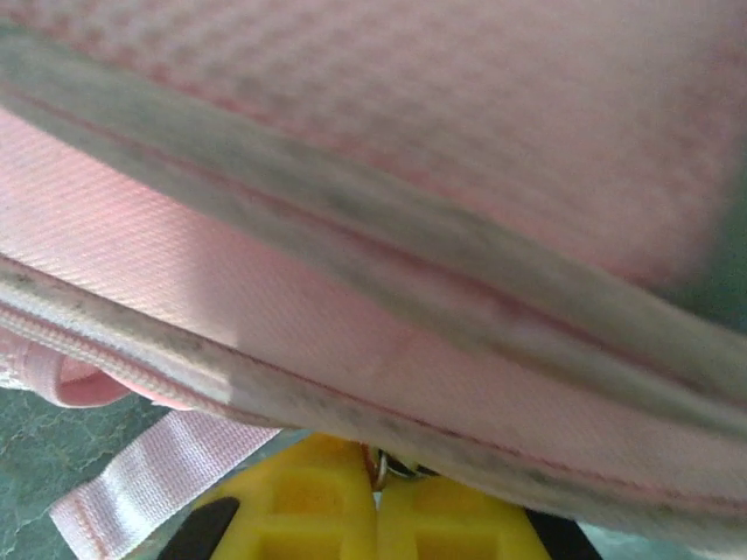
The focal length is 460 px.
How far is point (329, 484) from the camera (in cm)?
6.9
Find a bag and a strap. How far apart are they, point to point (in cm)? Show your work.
Bag: at (193, 221), depth ~ 5.6 cm
Strap: at (182, 455), depth ~ 14.2 cm
Offset across the image ~ 7.4 cm
Depth offset = 14.2 - 5.6 = 8.6 cm
Straight-line distance = sqrt(offset across the image**2 + depth offset**2) = sqrt(7.4**2 + 8.6**2) = 11.3 cm
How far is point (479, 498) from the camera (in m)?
0.063
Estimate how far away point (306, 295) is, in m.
0.057
